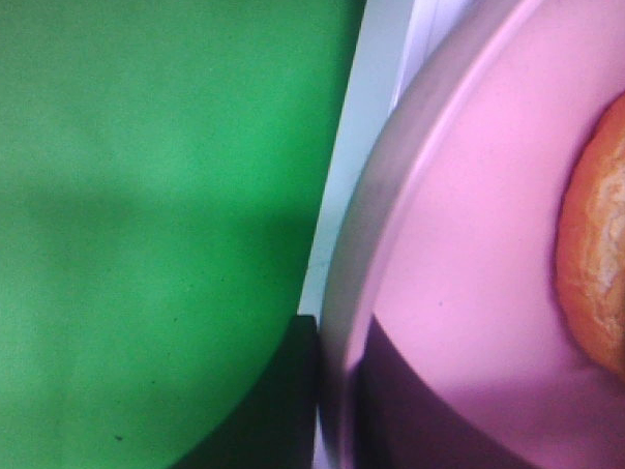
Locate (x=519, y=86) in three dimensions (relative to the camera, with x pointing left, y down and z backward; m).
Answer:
(-0.047, -0.034, -0.116)

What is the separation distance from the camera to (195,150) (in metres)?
0.180

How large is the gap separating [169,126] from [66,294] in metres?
0.063

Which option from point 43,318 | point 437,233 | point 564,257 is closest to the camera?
point 437,233

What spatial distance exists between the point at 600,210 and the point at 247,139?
116 millimetres

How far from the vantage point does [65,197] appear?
0.164 m

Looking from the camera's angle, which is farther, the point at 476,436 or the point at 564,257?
the point at 564,257

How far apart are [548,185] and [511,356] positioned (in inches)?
1.90

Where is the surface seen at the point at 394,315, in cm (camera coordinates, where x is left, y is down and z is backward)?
(-1.9, 1.9, -12.2)

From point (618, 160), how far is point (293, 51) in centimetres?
11.3

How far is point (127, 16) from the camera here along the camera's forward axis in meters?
0.161

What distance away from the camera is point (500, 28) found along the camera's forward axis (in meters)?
0.081

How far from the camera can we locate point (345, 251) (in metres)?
0.097

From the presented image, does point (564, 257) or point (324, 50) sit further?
point (324, 50)

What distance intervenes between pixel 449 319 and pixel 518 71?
62mm

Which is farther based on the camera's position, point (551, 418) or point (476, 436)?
point (551, 418)

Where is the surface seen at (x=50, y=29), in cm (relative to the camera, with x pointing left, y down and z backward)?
(7.7, -6.0, -15.2)

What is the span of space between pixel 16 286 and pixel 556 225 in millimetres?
159

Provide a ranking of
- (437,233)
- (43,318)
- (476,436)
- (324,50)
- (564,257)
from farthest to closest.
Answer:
(324,50), (43,318), (564,257), (437,233), (476,436)

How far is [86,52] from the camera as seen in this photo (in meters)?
0.158

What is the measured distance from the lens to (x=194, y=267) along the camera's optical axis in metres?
0.189

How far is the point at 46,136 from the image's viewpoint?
0.157 metres

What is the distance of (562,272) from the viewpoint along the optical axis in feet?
0.472
